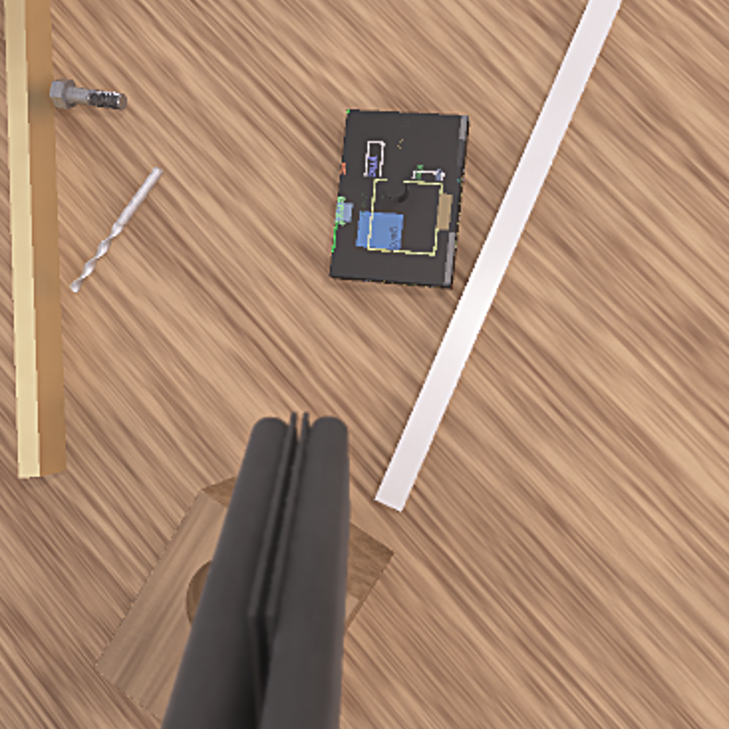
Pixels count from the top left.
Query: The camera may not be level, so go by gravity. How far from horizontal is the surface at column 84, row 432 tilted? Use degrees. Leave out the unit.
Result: 0
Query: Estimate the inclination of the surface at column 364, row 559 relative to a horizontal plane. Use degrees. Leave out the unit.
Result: 90
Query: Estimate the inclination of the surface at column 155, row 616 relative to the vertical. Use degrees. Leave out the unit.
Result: 90
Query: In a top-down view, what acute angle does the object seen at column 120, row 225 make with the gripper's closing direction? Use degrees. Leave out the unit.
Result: 52
